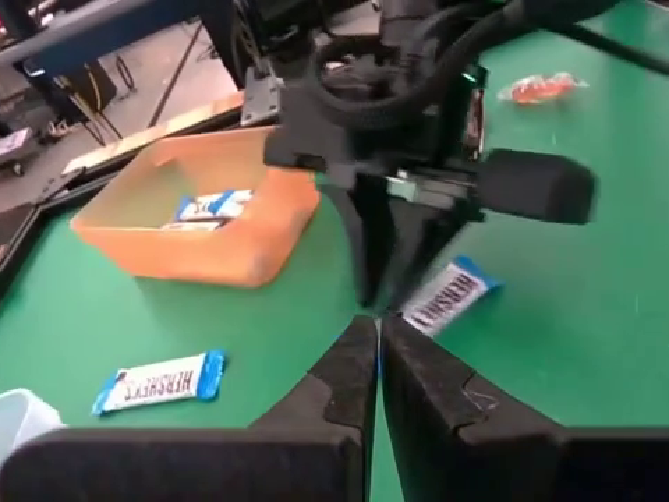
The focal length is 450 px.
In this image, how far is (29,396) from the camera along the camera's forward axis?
23.7 centimetres

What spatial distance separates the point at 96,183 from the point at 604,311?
55.4 cm

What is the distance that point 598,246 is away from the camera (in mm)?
260

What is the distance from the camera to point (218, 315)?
1.083 feet

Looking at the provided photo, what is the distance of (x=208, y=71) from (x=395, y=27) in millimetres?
3758

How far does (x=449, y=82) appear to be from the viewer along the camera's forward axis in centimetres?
20.5

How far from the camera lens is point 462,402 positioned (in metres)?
0.07

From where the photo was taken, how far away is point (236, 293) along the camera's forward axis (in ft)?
1.12

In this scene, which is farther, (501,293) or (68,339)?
(68,339)

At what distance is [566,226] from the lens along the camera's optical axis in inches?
10.95

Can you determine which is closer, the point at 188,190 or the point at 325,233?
the point at 325,233

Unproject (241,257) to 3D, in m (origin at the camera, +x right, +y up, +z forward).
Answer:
(-0.065, -0.004, 0.315)

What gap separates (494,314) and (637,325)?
0.07 metres

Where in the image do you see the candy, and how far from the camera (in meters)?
(453, 296), 0.259 meters

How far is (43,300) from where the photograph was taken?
0.43 m

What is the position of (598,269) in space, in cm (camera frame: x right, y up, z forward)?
(14.7, -1.1, 25.0)

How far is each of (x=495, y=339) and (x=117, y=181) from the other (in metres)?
0.34
